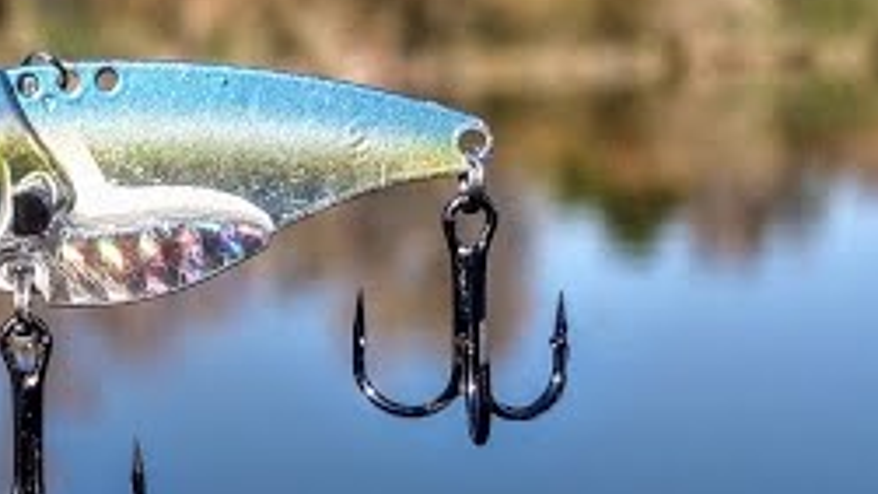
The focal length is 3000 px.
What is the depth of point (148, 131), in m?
0.229
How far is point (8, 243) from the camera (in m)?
0.229
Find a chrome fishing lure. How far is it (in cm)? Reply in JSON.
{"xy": [141, 215], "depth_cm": 23.1}
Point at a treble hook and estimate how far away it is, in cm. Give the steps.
Location: (470, 327)
Edge pixels: (470, 439), (477, 162)
Span in pixels = sqrt((477 - 470)^2 + (439 - 162)^2) = 277 px
Physical span ≈ 2.2 cm
Depth = focal length * physical span / span in pixels = 3000 * 2.2 / 277 = 23.8 cm
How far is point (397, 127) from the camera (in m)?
0.234
